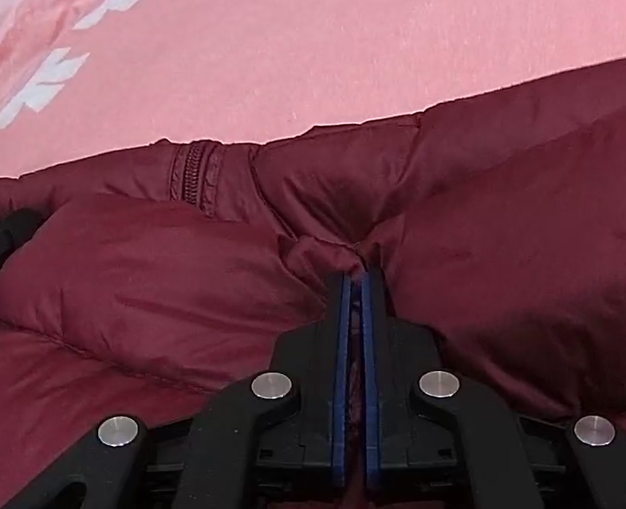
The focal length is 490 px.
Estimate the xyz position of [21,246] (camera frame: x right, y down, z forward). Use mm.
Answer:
(-117, 2, 173)

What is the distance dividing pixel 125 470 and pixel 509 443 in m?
0.055

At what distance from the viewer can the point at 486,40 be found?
0.640 ft

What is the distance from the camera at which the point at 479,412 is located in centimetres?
7.1

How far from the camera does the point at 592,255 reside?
0.276 feet

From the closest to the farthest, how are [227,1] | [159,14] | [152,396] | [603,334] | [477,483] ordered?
[477,483], [603,334], [152,396], [227,1], [159,14]

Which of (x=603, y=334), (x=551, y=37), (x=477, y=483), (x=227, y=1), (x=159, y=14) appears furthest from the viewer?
(x=159, y=14)

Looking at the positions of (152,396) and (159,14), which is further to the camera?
(159,14)

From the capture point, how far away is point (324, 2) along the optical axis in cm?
27.4

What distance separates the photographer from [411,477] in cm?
6.8

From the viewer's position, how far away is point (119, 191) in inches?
6.57

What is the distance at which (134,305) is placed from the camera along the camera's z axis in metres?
0.130

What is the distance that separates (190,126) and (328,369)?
7.79 inches

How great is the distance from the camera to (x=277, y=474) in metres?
0.069

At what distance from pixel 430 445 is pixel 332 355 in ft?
0.087

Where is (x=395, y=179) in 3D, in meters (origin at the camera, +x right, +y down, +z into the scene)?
(0.022, -0.019, 0.127)

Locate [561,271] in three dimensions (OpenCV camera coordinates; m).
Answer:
(0.047, 0.005, 0.087)

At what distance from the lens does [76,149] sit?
0.973 ft

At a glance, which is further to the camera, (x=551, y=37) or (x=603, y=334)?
(x=551, y=37)

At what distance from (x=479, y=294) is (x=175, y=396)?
0.081m

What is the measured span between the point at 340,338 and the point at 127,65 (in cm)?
33.3

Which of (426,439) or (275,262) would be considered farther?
(275,262)

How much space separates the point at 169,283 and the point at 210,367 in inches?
1.03
